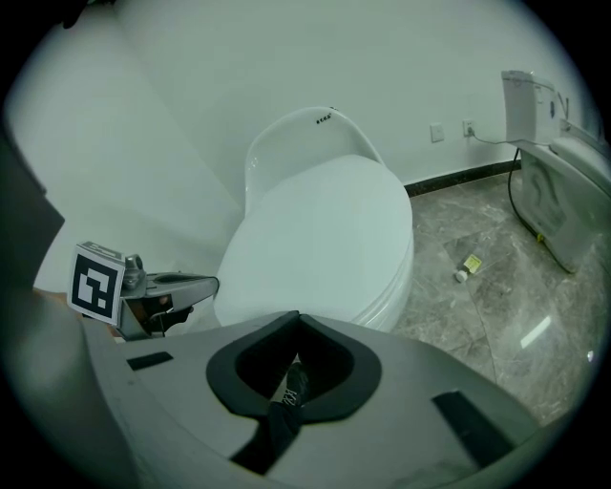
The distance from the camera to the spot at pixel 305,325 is 0.094 m.
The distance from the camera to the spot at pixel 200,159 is 0.658 m.
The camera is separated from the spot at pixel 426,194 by 0.673 m.
